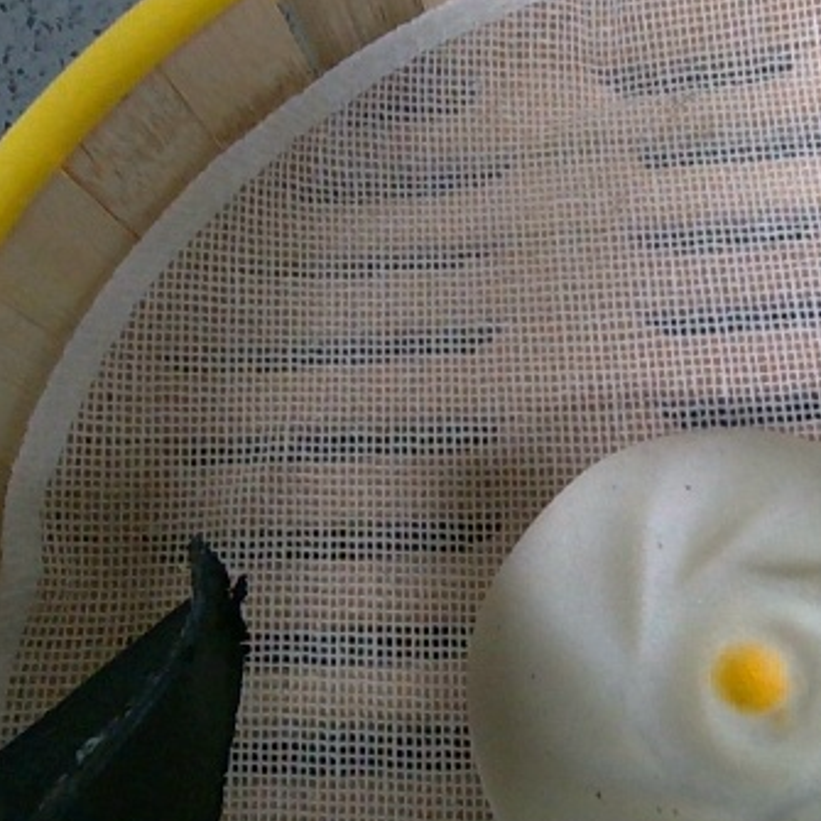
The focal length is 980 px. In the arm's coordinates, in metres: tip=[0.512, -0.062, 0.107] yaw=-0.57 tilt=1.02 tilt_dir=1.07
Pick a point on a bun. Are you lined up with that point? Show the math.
Bun: pixel (729, 719)
Where the gripper would land, going straight down: (627, 607)
Error right in the picture ≈ 0.009 m
Error up in the picture ≈ -0.013 m
Picture right, in the arm's axes = (cos(yaw), sin(yaw)) = (cos(-0.57), sin(-0.57)) = (0.842, -0.540)
Picture up, in the arm's axes = (-sin(yaw), cos(yaw)) = (0.540, 0.842)
Move = error right · picture right + error up · picture up = 0.009 · (0.842, -0.540) + (-0.013) · (0.540, 0.842) = (0.001, -0.016) m
New position = tip + move = (0.512, -0.062) + (0.001, -0.016) = (0.513, -0.078) m
Distance to move = √(0.001² + (-0.016)²) = 0.016 m
Lined up (within 0.02 m)? 0.016 < 0.02, so yes
